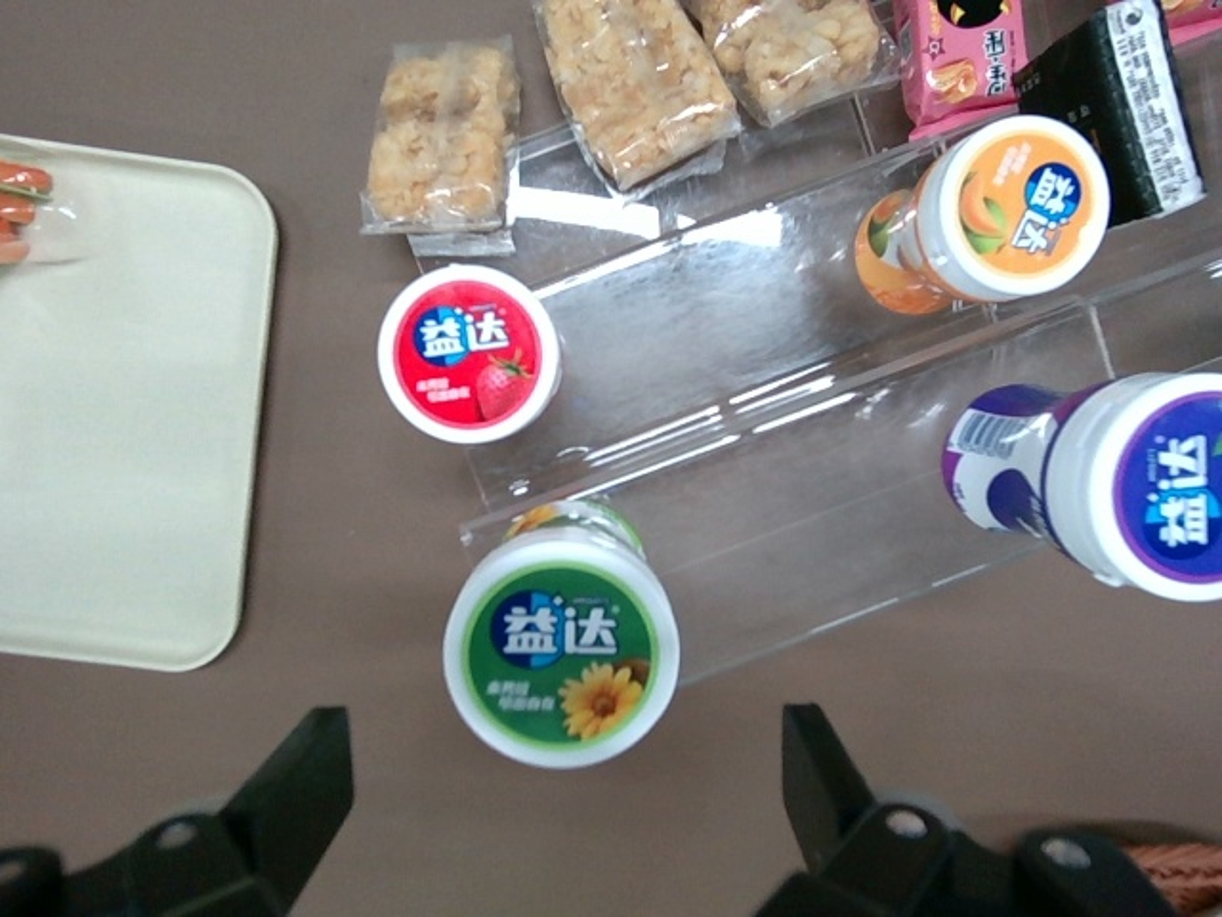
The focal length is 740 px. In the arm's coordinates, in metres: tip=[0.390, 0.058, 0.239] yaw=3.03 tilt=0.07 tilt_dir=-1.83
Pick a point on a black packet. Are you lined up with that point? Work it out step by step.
Black packet: pixel (1104, 77)
Where the gripper would land: (576, 688)
Gap right in the picture ≈ 0.183 m
Gap up in the picture ≈ 0.178 m
Picture right, in the arm's axes = (cos(yaw), sin(yaw)) = (cos(3.03), sin(3.03)) = (-0.994, 0.111)
Picture up, in the arm's axes = (-sin(yaw), cos(yaw)) = (-0.111, -0.994)
Move = gap right · picture right + gap up · picture up = 0.183 · (-0.994, 0.111) + 0.178 · (-0.111, -0.994) = (-0.202, -0.157) m
Goal = tip + move = (0.390, 0.058) + (-0.202, -0.157) = (0.188, -0.099) m
Distance to move = √((-0.202)² + (-0.157)²) = 0.256 m
Lined up (within 0.02 m)? 0.256 ≥ 0.02, so no
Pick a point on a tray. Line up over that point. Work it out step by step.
Tray: pixel (134, 342)
Where the gripper would land: (576, 688)
Gap right in the picture ≈ -0.244 m
Gap up in the picture ≈ 0.106 m
Picture right, in the arm's axes = (cos(yaw), sin(yaw)) = (cos(3.03), sin(3.03)) = (-0.994, 0.111)
Picture up, in the arm's axes = (-sin(yaw), cos(yaw)) = (-0.111, -0.994)
Move = gap right · picture right + gap up · picture up = -0.244 · (-0.994, 0.111) + 0.106 · (-0.111, -0.994) = (0.231, -0.132) m
Goal = tip + move = (0.390, 0.058) + (0.231, -0.132) = (0.621, -0.074) m
Distance to move = √(0.231² + (-0.132)²) = 0.266 m
Lined up to begin with (within 0.02 m)? 0.266 ≥ 0.02, so no
